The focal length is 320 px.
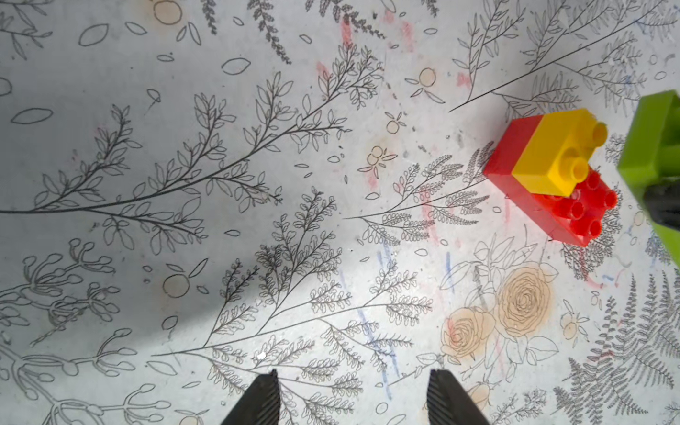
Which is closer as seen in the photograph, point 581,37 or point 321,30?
point 321,30

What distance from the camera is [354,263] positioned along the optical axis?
0.15m

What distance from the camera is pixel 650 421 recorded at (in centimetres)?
23.1

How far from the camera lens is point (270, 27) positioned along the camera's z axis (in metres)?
0.12

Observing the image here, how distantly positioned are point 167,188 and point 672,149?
17.1 centimetres

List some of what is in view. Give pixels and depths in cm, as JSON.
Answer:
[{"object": "small yellow plastic brick", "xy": [550, 158], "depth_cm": 13.0}, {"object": "red studded plastic brick", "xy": [575, 211], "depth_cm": 14.4}]

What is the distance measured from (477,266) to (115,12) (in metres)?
0.18

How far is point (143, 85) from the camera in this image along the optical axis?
4.54 inches

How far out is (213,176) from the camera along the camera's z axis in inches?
4.96

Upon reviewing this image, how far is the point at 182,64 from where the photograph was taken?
118mm

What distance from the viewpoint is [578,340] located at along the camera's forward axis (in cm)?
19.8

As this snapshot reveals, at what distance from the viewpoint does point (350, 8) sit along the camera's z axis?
0.433 ft

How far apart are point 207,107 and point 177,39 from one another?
0.02 meters

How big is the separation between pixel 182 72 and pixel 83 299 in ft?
0.28

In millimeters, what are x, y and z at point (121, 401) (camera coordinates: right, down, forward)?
(-83, 67, 127)

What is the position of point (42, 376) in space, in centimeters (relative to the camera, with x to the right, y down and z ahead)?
(-10.5, 5.4, 11.9)

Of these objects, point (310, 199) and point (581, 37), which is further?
point (581, 37)
